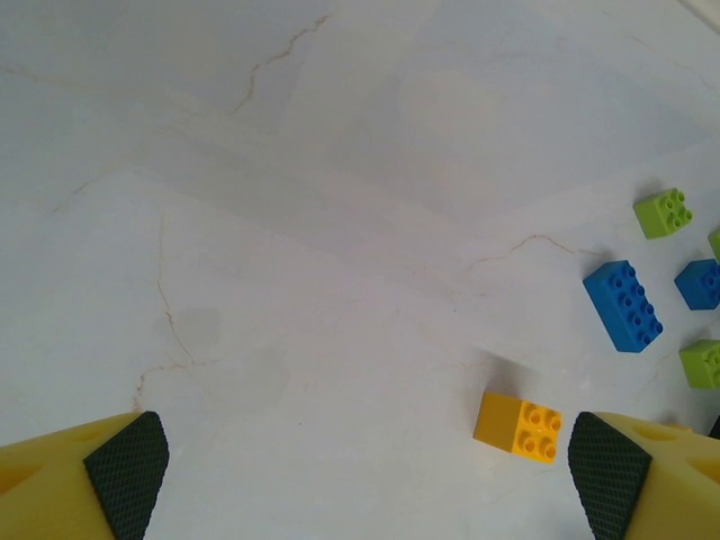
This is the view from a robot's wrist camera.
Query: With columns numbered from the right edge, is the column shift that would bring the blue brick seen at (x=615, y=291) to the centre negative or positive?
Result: positive
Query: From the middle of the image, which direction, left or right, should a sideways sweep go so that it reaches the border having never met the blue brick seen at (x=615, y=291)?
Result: left
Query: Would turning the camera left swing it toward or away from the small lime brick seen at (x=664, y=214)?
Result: away from
